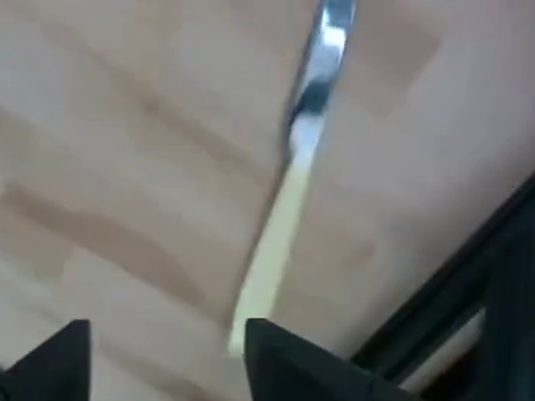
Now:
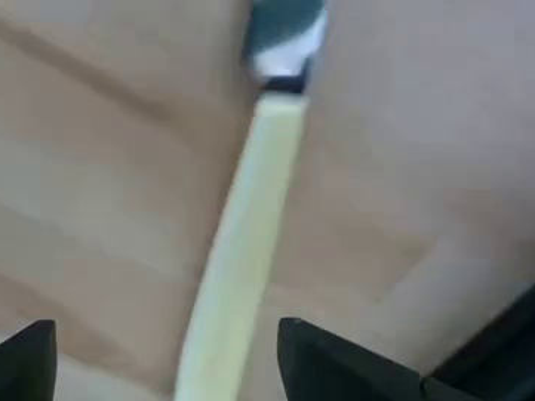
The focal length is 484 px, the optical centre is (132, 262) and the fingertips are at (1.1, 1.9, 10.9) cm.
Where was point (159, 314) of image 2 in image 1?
[228, 272]
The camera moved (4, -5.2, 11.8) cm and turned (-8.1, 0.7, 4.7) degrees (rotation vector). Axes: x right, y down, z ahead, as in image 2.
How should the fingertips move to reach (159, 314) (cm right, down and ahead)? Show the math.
In image 1: (228, 272)
Lens distortion: small
Corrected for the turn = (228, 272) rotated by (8.1, -0.7, -4.7) degrees = (220, 196)
Shift in y = 196 - 314 = -118 px
Pixels from centre = 196 - 262 = -66 px
Depth = (focal length · move down - pixels from centre · move ahead) / shift = (484 · (-5.2) - (-66) · 11.8) / (-118) = (-2516.8 - (-778.8)) / (-118) = -1738 / (-118) = 14.7 cm
Right of the camera = (x - centre x) · depth / focal length = (159 - 132) · 14.7 / 484 = 0.8 cm
Down from the camera = (y - centre y) · depth / focal length = (314 - 262) · 14.7 / 484 = 1.6 cm
Offset = (right, down, depth) - fingertips = (0.8, 1.6, 14.7) - (1.1, 1.9, 10.9) = (-0.3, -0.3, 3.8) cm
Would closing now pinch that exact spot? no
